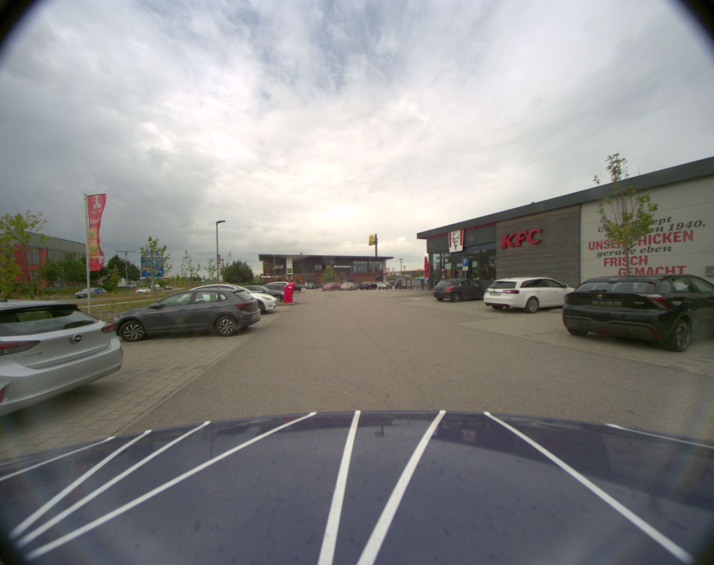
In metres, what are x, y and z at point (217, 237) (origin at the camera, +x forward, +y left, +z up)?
(17.25, 9.69, 3.28)

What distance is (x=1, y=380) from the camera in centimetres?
262

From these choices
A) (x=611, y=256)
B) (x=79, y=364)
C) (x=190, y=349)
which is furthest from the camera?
(x=611, y=256)

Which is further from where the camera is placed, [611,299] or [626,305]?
[611,299]

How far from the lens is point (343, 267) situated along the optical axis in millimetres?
77633

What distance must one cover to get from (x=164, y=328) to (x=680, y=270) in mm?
19918

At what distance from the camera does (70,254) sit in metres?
57.8

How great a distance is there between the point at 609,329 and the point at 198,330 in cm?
1002

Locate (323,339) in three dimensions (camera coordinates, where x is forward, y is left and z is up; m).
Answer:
(7.35, 1.01, -1.58)

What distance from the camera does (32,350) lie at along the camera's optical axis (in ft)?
9.43

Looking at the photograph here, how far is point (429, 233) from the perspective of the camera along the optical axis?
26.6m

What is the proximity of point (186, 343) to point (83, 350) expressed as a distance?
14.1 feet

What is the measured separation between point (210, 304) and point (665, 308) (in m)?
11.4

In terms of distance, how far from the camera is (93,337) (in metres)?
3.55

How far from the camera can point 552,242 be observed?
15558 millimetres

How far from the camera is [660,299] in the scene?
15.9 feet

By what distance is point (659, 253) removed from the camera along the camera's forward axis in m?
11.4

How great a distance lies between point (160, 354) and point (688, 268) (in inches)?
774

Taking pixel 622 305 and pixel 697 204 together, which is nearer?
pixel 622 305

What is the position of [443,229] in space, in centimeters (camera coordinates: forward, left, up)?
(2445, -830, 546)

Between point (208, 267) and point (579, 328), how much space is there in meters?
31.7

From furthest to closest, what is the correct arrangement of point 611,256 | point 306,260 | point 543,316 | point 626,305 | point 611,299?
point 306,260 → point 611,256 → point 543,316 → point 611,299 → point 626,305

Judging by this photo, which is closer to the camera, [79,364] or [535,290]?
[79,364]
